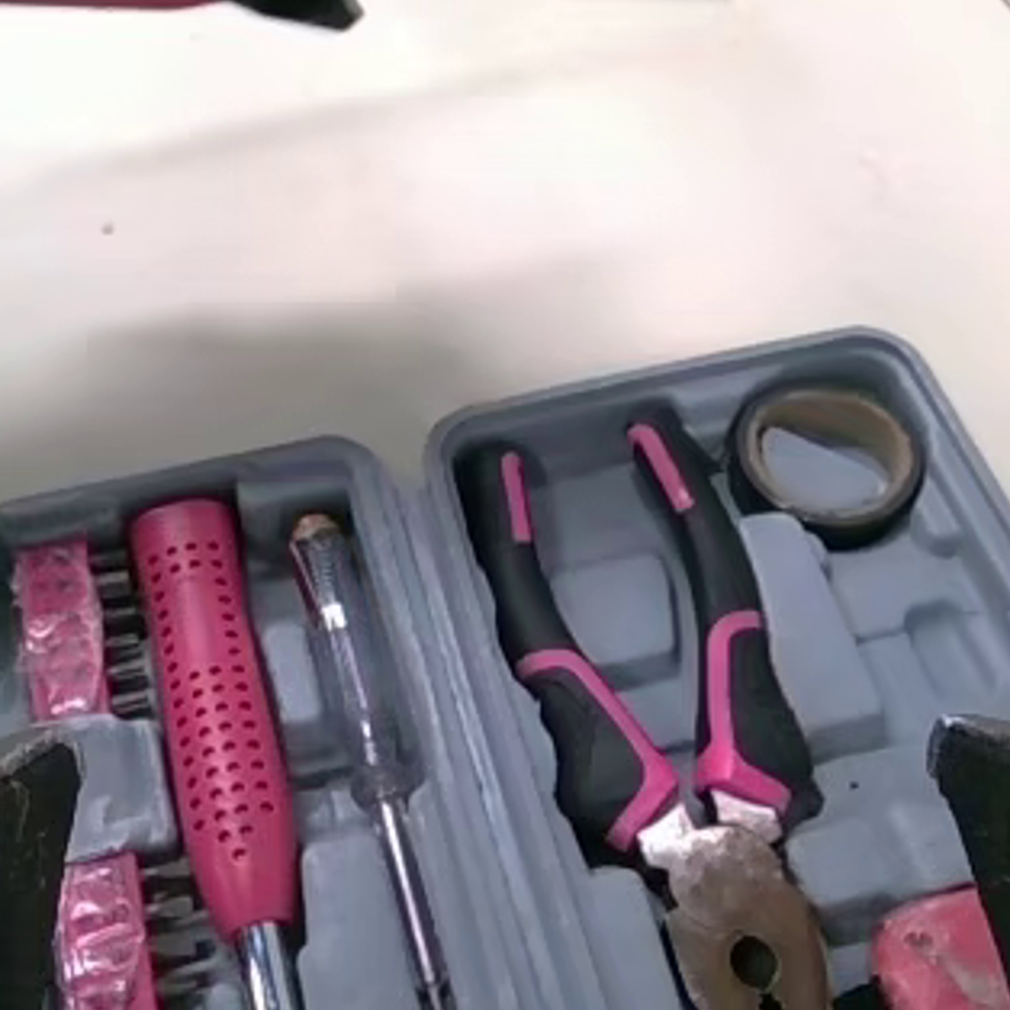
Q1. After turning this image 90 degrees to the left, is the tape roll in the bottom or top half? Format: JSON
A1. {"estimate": "top"}

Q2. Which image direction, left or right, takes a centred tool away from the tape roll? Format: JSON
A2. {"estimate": "left"}

